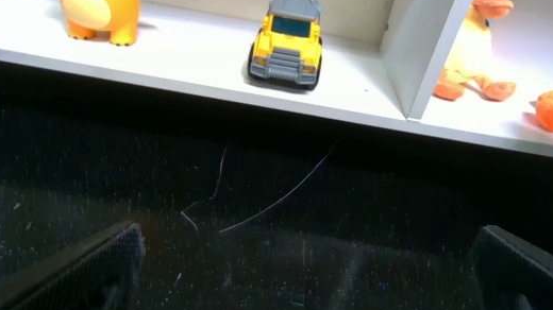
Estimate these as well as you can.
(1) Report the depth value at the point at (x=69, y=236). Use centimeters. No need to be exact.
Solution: About 27 cm
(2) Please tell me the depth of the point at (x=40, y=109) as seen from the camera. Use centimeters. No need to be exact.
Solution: About 39 cm
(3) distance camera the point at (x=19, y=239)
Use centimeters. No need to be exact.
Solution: About 26 cm
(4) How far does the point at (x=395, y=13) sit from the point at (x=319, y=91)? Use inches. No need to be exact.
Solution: About 6 in
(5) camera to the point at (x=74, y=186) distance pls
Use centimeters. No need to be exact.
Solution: About 31 cm
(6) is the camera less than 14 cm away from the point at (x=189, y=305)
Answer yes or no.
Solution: No
